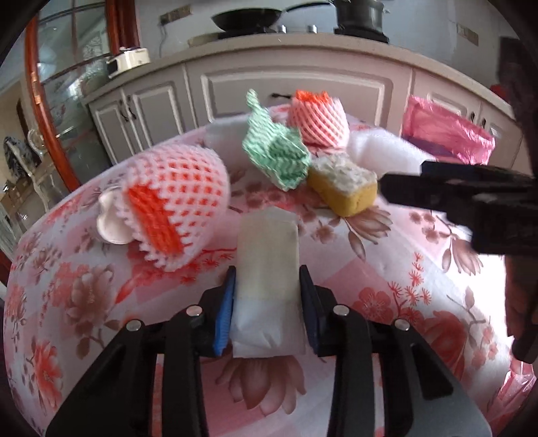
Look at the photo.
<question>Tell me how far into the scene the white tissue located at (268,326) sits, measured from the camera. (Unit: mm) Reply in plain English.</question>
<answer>From where the picture was taken, the white tissue located at (268,326) is about 93 mm away.</answer>
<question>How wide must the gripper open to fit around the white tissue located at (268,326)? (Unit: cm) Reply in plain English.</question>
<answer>The breadth of the white tissue located at (268,326) is about 3.4 cm.</answer>
